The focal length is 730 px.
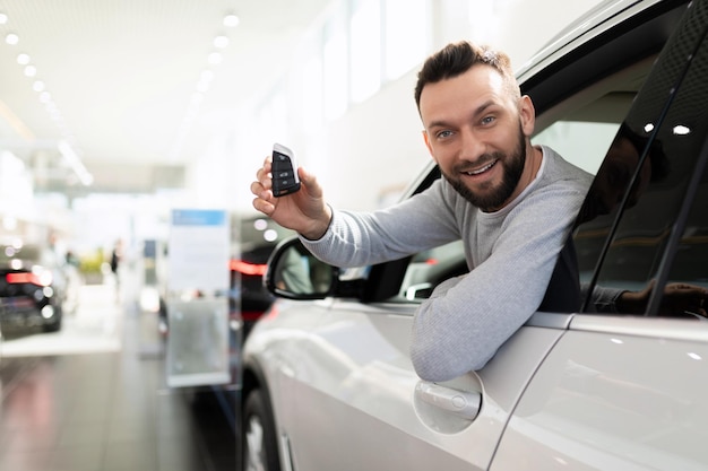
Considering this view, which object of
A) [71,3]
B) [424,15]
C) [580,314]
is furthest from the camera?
[71,3]

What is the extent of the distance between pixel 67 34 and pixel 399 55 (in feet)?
17.1

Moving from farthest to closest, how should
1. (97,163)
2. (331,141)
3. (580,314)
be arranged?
(97,163)
(331,141)
(580,314)

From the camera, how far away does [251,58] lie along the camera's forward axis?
1345 cm

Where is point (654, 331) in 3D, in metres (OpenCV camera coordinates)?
(0.37, 0.12, 0.90)

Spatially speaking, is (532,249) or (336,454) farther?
(336,454)

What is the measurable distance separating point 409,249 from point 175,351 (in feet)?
14.8

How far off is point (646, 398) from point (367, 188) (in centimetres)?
969

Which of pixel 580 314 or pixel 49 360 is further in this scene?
pixel 49 360

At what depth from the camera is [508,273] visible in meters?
1.11

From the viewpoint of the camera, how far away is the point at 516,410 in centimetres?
103

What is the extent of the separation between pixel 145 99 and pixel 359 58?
698cm

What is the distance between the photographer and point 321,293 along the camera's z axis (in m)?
2.01

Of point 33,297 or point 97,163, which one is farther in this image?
point 97,163

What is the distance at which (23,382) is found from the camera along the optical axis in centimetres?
694

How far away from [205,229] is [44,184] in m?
6.63

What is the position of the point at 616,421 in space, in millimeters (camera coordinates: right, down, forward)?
(314, 223, 869)

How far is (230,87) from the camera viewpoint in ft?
51.6

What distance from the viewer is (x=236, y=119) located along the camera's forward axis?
19297mm

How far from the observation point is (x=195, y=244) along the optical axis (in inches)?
217

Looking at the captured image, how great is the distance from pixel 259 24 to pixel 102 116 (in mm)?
8088

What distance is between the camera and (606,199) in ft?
3.54

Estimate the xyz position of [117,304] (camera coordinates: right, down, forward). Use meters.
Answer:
(-5.24, 1.53, 16.09)
